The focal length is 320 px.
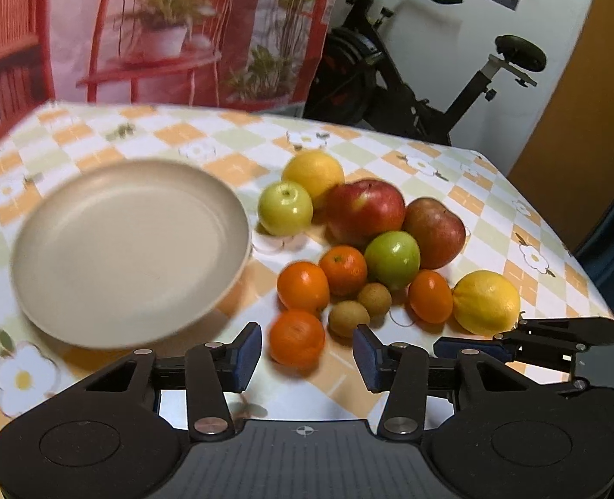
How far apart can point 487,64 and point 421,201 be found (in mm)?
1023

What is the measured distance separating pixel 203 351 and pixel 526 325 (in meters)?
0.215

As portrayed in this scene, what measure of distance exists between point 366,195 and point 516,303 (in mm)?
156

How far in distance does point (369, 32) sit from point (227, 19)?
2.051 ft

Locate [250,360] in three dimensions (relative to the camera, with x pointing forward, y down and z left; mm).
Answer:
(120, 43, 22)

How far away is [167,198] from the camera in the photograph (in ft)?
0.889

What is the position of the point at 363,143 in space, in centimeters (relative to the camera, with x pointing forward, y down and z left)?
(46.9, -16.2, -8.5)

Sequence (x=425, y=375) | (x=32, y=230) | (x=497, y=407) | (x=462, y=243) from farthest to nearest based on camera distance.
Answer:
(x=462, y=243), (x=32, y=230), (x=425, y=375), (x=497, y=407)

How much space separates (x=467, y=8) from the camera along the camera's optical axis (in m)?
0.985

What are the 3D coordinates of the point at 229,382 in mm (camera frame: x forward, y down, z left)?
(99, 44, 26)

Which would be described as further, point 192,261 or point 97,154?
point 97,154

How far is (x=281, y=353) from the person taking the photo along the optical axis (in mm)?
181

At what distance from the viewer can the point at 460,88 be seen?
119.9 cm

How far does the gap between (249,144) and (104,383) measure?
0.358 m

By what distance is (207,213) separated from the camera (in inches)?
10.61

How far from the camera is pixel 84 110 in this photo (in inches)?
14.99

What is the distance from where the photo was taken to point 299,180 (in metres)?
0.286

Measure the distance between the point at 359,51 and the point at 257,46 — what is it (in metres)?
0.457

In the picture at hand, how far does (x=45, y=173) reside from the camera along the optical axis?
266 millimetres

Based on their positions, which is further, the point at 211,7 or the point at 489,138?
the point at 489,138

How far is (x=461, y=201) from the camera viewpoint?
414mm

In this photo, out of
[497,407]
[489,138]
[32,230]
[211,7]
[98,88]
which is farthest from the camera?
[489,138]

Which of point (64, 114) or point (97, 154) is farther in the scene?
point (64, 114)
